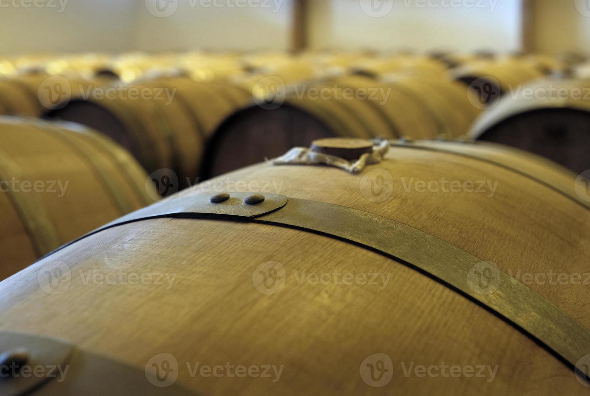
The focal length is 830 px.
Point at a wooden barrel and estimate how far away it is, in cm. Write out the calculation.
Position in the image: (340, 117)
Endpoints: (211, 141), (468, 93)
Size in the image = sqrt((468 - 211)^2 + (141 - 93)^2) = 261 px
True size: about 85.0 cm
Depth = focal length * true size / size in the image = 830 * 85.0 / 261 = 270.3 cm
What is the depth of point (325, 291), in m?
1.38
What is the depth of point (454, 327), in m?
1.38
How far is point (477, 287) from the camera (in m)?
1.44
